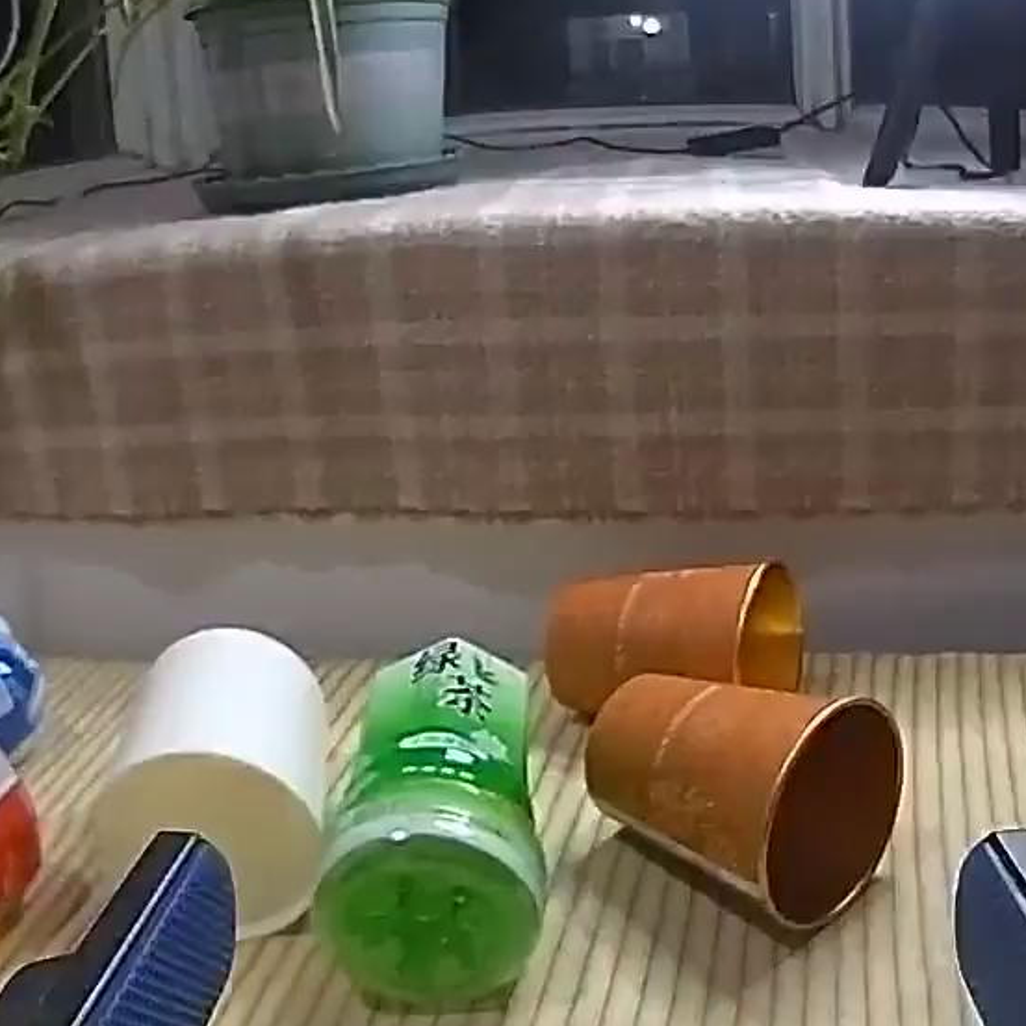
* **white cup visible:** 1
